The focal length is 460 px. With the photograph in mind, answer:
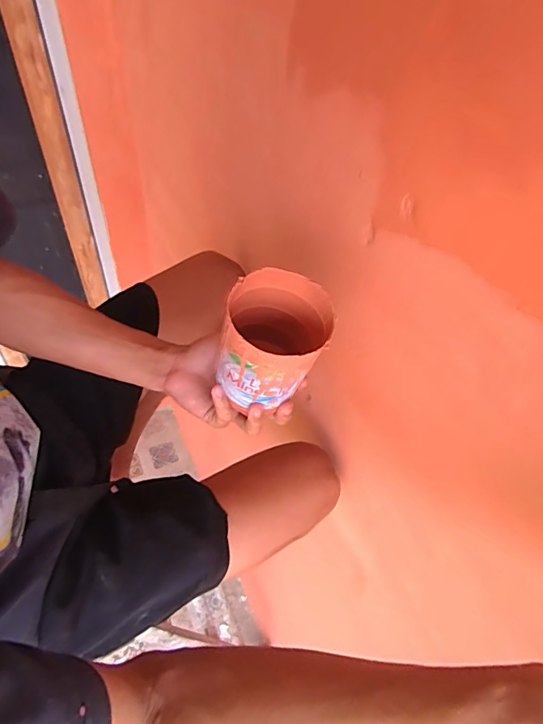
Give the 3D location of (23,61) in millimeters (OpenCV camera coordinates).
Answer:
(-562, -687, 1014)

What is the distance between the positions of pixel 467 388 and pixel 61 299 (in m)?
0.39

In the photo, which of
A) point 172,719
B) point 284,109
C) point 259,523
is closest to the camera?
point 172,719

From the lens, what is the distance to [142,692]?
0.999 ft

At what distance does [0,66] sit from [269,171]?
2.833 feet

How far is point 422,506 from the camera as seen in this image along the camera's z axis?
0.51 meters

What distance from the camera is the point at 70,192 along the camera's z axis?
128.6cm

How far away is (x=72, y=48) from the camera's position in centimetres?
103.8

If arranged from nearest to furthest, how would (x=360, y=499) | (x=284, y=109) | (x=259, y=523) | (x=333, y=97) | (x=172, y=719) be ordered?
1. (x=172, y=719)
2. (x=333, y=97)
3. (x=284, y=109)
4. (x=259, y=523)
5. (x=360, y=499)

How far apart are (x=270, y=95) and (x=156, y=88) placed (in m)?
0.62

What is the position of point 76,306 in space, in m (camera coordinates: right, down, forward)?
(-0.199, -0.059, 0.470)

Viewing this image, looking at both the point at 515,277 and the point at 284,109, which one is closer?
the point at 515,277

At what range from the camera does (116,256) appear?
56.56 inches

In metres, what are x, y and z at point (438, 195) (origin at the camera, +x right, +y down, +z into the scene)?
(0.129, -0.131, 0.353)

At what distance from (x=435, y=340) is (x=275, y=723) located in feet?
0.98

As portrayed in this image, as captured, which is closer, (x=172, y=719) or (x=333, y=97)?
(x=172, y=719)

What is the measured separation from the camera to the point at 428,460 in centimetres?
48.1

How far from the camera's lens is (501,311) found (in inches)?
13.15

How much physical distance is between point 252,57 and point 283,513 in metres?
0.56

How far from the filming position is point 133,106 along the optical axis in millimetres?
1095

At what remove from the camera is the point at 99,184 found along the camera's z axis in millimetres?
1316

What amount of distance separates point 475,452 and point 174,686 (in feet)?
0.97

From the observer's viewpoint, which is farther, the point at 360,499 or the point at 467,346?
the point at 360,499
